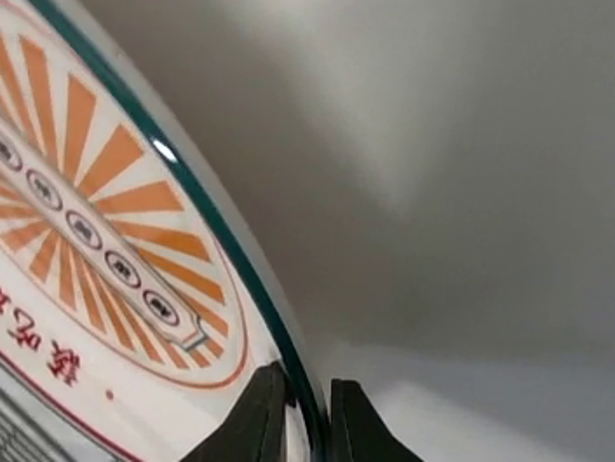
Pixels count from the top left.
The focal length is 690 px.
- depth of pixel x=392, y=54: 10.0 centimeters.
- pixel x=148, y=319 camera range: 19.1 centimeters.
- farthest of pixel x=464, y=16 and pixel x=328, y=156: Pixel x=328, y=156.
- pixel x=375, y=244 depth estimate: 12.8 centimeters.
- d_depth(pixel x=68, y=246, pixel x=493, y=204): 8.4 centimeters.
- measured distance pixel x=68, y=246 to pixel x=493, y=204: 12.7 centimeters.
